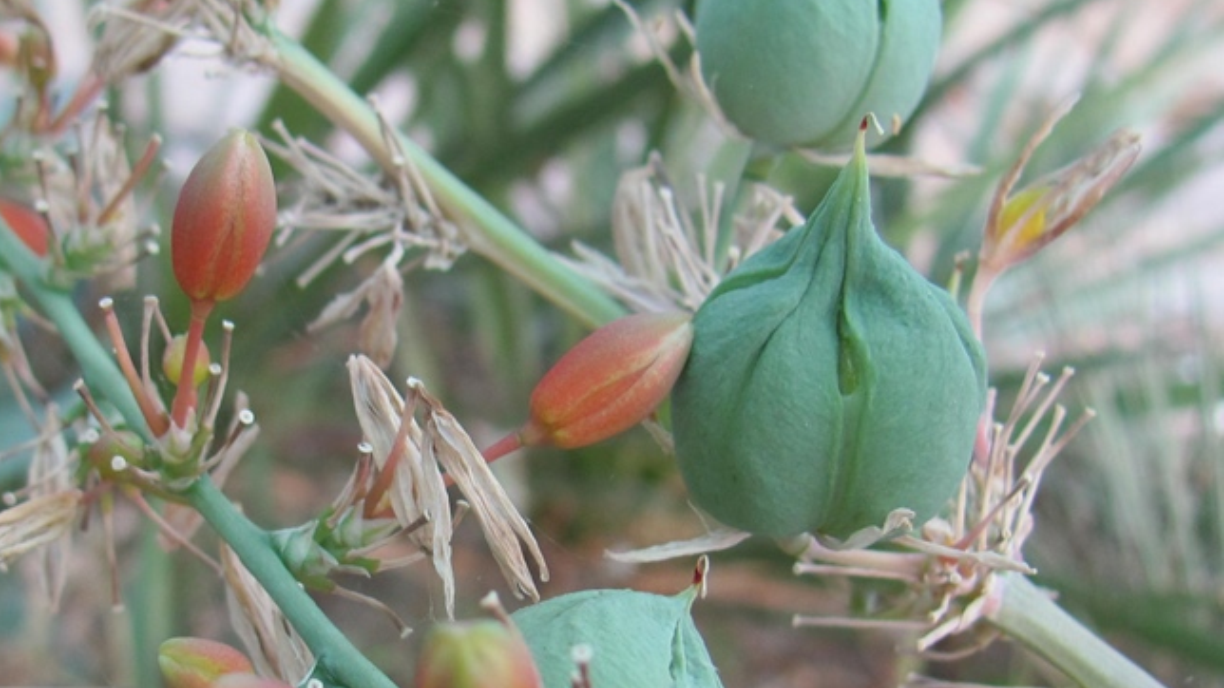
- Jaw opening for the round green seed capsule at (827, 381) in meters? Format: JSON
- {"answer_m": 0.023}
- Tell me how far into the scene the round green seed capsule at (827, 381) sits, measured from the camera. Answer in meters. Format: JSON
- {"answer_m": 0.154}
